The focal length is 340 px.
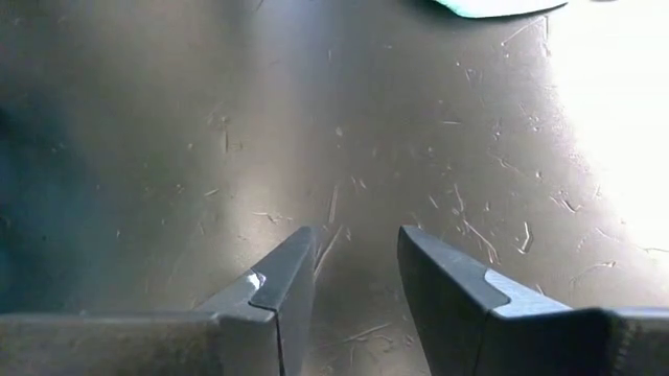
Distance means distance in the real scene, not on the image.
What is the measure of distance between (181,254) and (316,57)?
0.141 m

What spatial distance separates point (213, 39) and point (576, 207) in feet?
0.793

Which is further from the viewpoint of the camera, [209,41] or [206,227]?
[209,41]

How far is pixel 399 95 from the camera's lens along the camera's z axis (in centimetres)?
20.8

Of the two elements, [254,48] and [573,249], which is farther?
[254,48]

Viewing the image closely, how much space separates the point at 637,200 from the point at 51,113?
1.130 ft

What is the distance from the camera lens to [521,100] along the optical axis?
209 millimetres

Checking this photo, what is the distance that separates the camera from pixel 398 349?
167mm

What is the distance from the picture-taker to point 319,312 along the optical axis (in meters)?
0.170

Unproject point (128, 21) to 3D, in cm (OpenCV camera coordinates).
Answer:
(-13.6, -10.9, 22.1)

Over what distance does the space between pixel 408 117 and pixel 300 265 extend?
0.493 feet

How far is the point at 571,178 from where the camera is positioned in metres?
0.195

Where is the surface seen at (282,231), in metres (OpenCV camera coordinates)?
(-0.028, 0.024, 0.181)

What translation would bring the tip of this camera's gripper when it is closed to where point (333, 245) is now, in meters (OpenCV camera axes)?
(-0.011, 0.013, 0.070)

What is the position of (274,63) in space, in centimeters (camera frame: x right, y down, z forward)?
(-3.8, -7.8, 21.4)

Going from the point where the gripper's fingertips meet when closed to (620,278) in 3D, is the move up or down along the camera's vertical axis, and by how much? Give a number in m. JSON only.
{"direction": "down", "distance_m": 0.031}

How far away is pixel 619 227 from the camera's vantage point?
7.37 inches

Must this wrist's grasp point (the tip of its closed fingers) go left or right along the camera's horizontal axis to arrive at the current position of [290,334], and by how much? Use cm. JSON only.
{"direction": "left", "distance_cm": 1.9}

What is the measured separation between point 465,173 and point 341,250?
84mm

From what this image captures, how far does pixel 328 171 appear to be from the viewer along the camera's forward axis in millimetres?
191

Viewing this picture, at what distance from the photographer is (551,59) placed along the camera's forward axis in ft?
0.718

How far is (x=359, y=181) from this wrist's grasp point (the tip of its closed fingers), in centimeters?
8.3

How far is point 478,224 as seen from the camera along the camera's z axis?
0.185 meters

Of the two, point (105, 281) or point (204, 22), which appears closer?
point (105, 281)

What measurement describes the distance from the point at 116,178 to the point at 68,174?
0.089ft
